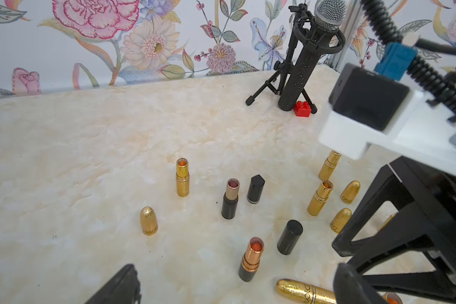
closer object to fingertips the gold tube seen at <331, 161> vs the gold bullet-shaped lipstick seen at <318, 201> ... gold bullet-shaped lipstick
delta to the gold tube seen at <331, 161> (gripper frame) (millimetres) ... right by 157, down by 101 and forward by 267
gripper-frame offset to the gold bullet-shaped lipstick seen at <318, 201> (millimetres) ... right by 117, down by 124 and forward by 199
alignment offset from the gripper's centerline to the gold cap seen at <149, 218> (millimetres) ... left by 106 and down by 105
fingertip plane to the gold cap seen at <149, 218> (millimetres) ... 147
